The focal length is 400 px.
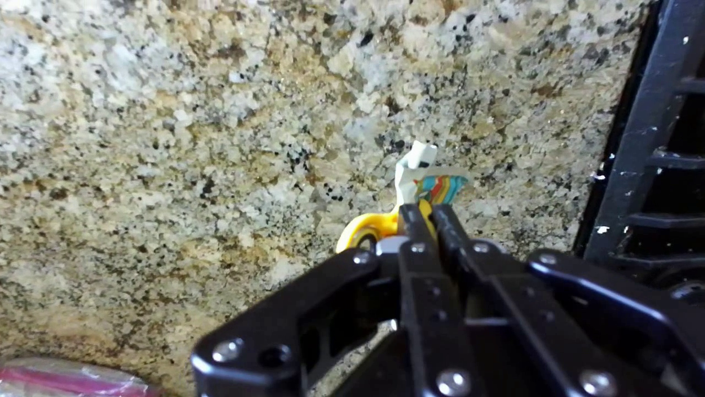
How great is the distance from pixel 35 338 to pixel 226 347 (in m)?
0.483

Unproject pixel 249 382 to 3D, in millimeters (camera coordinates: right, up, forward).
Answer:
(-22, -38, 83)

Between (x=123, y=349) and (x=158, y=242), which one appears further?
(x=123, y=349)

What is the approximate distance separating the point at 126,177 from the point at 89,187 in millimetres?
35

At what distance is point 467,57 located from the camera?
0.301 metres

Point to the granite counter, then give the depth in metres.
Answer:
(220, 155), 0.333 metres

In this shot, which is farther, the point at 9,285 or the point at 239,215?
the point at 9,285

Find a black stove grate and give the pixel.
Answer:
(639, 220)

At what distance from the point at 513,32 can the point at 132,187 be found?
0.328 metres

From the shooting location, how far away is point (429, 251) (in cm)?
12.8

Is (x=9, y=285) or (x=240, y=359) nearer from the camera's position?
(x=240, y=359)

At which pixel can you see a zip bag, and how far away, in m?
(72, 381), 0.431 m

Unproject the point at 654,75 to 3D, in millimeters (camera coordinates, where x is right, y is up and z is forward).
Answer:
(221, 91, 298)

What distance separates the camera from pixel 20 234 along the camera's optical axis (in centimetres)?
36.5

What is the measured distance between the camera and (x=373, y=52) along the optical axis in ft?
0.974

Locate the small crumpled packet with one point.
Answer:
[445, 187]

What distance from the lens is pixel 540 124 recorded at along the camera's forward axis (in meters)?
0.331

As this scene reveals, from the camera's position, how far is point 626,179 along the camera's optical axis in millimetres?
341

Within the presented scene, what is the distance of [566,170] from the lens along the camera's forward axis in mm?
354

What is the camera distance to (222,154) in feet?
1.093

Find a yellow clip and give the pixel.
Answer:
[361,226]

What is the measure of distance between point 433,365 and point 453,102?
0.905ft
